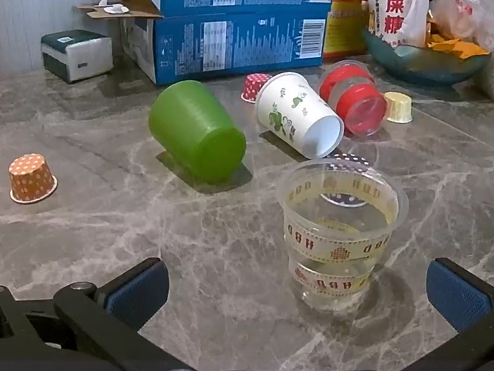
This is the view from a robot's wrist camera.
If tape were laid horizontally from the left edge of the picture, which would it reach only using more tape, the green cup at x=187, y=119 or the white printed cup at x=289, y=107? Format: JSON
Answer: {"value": "the white printed cup"}
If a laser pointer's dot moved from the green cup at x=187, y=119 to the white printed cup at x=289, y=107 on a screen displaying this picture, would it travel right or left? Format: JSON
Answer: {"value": "right"}
